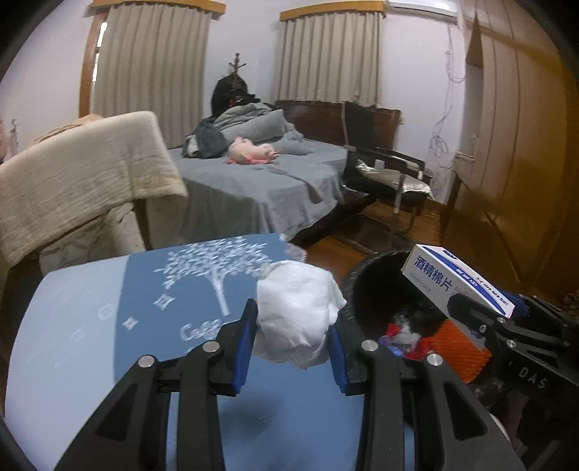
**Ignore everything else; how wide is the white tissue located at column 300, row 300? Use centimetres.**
I'd put it at 3.6 centimetres.

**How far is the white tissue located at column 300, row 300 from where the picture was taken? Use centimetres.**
Estimated at 9.5 centimetres.

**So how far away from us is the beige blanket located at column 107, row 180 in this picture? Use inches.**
It's roughly 17.9 inches from the lens.

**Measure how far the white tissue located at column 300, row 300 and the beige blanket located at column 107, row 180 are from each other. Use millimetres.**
Roughly 674 millimetres in a straight line.

